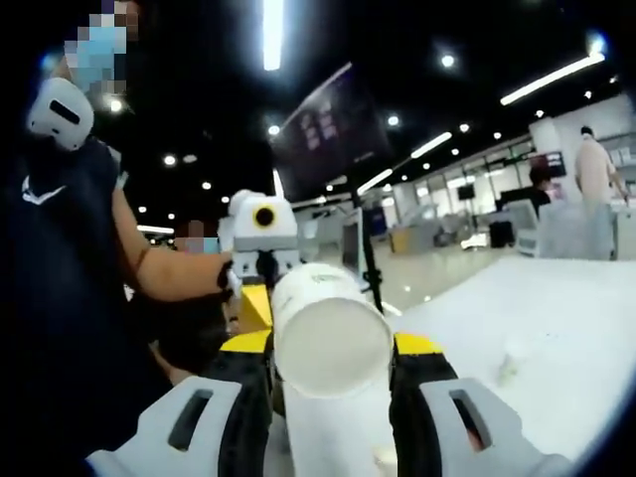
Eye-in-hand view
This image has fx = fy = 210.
- Is point (x=385, y=187) farther from the camera than point (x=277, y=417), or is it the other way around? Answer in a sentence.
- Out of point (x=385, y=187) and point (x=277, y=417), the one further from the camera is point (x=385, y=187).
- What's nearer the camera in this picture, point (x=379, y=408) or point (x=472, y=165)? Answer in a sentence.
- Between point (x=379, y=408) and point (x=472, y=165), the one closer to the camera is point (x=379, y=408).
- Estimate how far from the lens point (x=313, y=135) is. In cm, please. Answer in a sentence.
- Looking through the camera, point (x=313, y=135) is about 70.0 cm away.
- Give me the direct distance from point (x=472, y=165) to point (x=457, y=364). In cm, please. Answer in a sentence.
- Measured in 3D, the distance from point (x=472, y=165) to point (x=457, y=364) is 582.6 cm.
- What depth does the camera see point (x=393, y=181) at (cm)? Answer in a sentence.
- Point (x=393, y=181) has a depth from the camera of 573.1 cm.
- Point (x=457, y=364) — depth (cm)? Answer in a sentence.
- Measured from the camera, point (x=457, y=364) is 34.0 cm away.
